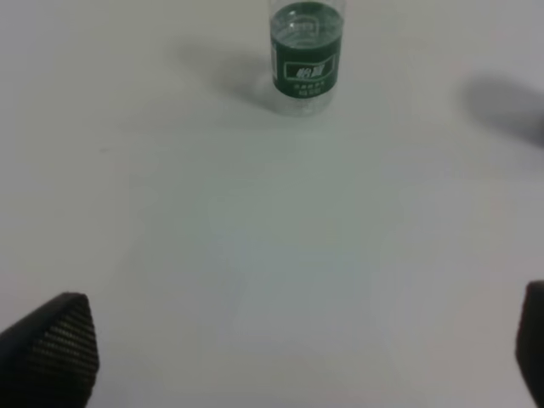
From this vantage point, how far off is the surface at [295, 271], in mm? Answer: 372 mm
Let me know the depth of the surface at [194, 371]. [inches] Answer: 12.8 in
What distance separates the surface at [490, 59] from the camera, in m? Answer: 0.518 m
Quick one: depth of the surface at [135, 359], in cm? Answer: 32.9 cm
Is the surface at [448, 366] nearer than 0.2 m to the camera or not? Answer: No
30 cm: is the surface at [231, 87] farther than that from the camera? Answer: Yes
